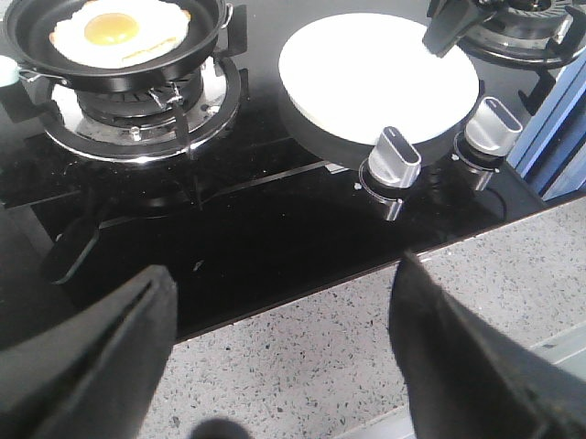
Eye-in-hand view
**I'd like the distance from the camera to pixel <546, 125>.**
It's 410 mm away.

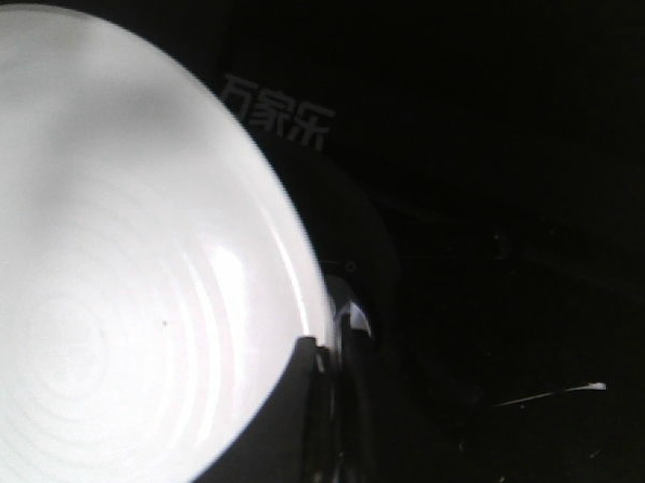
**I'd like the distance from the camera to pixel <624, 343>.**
It's 164 mm away.

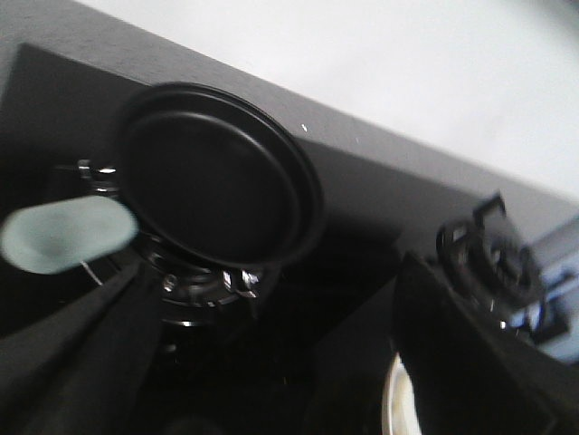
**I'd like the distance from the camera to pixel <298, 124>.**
It's 582 mm away.

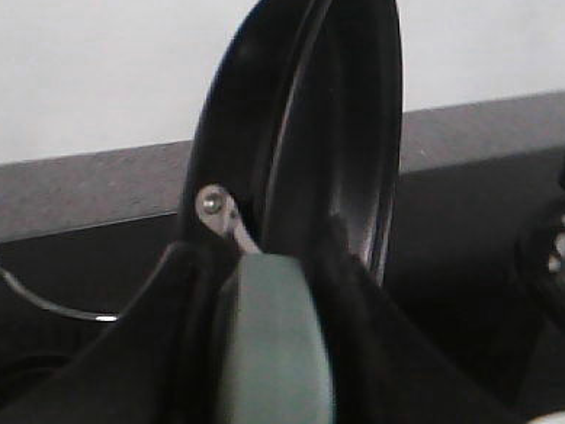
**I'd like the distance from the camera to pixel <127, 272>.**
It's 499 mm away.

